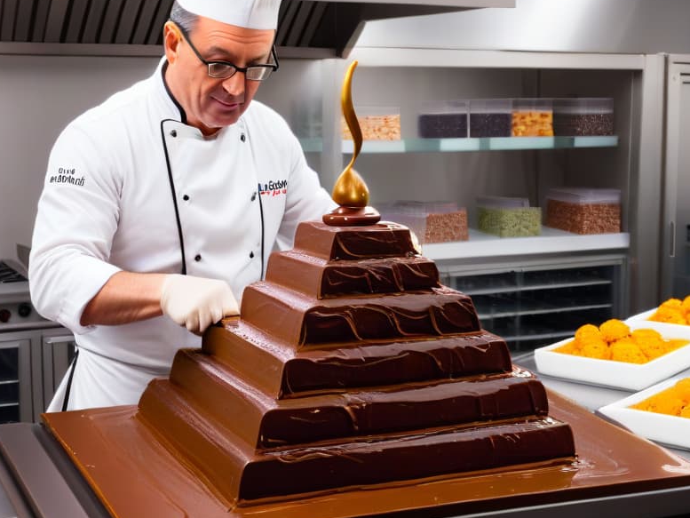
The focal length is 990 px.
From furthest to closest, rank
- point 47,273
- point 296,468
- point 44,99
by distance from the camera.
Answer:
point 44,99 → point 47,273 → point 296,468

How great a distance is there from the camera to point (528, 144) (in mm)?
3883

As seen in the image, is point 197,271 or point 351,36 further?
point 351,36

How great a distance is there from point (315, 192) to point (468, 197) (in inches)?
80.6

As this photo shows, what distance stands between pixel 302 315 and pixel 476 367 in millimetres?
255

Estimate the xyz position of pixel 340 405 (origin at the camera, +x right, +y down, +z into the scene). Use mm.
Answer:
(-5, 179, 1210)

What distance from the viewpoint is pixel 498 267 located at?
3.89m

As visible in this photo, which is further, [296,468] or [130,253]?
[130,253]

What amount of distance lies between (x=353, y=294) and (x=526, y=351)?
2.87 metres

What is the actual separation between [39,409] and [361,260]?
2125 millimetres

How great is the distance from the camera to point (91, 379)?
2.15 metres

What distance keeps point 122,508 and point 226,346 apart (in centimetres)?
31

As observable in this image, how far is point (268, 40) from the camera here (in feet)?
6.11

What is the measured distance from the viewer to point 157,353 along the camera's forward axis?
2080 mm

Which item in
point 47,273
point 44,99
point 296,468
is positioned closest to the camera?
point 296,468

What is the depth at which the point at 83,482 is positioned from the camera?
133 centimetres

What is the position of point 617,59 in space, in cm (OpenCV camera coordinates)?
(111, -81, 401)

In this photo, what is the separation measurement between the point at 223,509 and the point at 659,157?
3.41m

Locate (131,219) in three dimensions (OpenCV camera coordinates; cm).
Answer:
(-44, -8, 204)

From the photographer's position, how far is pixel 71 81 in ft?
11.7

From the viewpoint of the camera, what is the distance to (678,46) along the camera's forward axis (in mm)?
4323

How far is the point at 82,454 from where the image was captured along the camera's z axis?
1.37m

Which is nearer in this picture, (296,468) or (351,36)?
(296,468)
